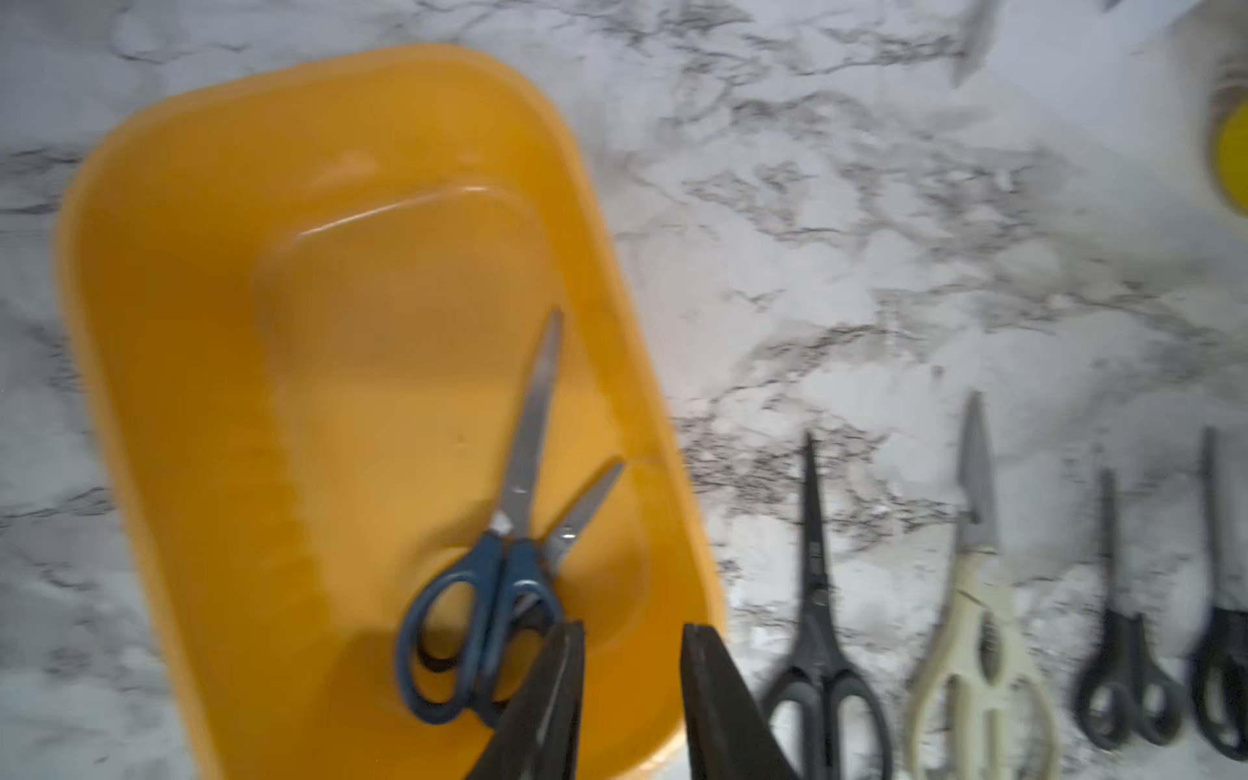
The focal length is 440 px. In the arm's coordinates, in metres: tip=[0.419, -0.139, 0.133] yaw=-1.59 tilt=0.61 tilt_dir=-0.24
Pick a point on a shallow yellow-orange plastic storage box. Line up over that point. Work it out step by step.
Shallow yellow-orange plastic storage box: at (331, 231)
Going straight down, the gripper lands at: (592, 542)
Error right in the picture ~ -0.123 m
Error up in the picture ~ 0.135 m
Picture right, in the arm's axes = (cos(yaw), sin(yaw)) = (cos(-1.59), sin(-1.59)) = (-0.019, -1.000)
Picture up, in the arm's axes = (-sin(yaw), cos(yaw)) = (1.000, -0.019)
Move = error right * picture right + error up * picture up = -0.123 * (-0.019, -1.000) + 0.135 * (1.000, -0.019) = (0.137, 0.120) m
New position = tip + move = (0.419, -0.139) + (0.137, 0.120) = (0.556, -0.019) m
Distance to move = sqrt(0.137**2 + 0.120**2) = 0.182 m
Lined up to begin with (within 0.02 m)? 0.182 >= 0.02, so no
